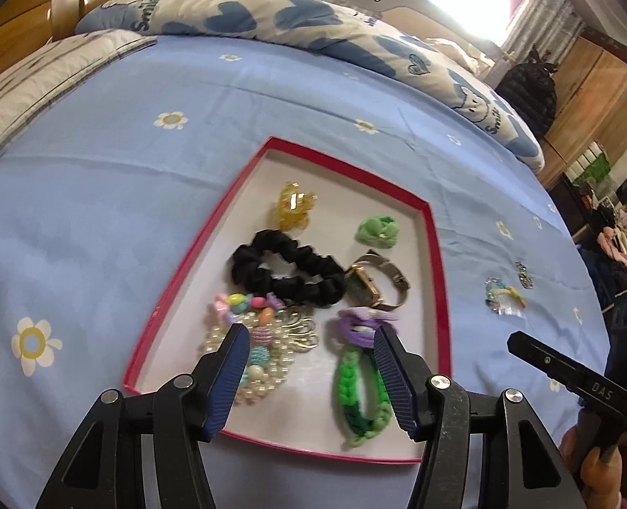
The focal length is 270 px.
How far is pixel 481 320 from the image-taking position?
26.4 cm

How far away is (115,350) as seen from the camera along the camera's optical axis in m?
0.131

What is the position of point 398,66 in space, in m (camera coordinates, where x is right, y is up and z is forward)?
(0.266, 0.590, 0.655)

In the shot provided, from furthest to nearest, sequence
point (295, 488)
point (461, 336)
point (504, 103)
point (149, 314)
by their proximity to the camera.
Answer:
point (504, 103) > point (461, 336) > point (149, 314) > point (295, 488)

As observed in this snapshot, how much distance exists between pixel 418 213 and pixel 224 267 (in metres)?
0.244

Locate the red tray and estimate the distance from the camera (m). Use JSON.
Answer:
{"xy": [432, 246], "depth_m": 0.273}

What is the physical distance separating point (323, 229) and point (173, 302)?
154 mm

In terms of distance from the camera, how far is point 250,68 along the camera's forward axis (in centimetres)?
44.5

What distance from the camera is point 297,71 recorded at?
0.504 metres

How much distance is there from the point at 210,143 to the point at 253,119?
0.087 metres

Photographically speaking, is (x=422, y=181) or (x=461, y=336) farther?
(x=422, y=181)

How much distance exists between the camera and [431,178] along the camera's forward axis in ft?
1.322

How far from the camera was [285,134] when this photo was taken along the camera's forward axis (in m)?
0.335

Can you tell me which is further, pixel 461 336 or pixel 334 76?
pixel 334 76

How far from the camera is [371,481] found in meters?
0.131

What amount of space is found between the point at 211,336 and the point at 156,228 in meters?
0.109

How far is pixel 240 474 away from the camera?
11.4 cm

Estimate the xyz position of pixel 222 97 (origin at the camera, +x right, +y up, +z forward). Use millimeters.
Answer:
(-140, 247, 349)
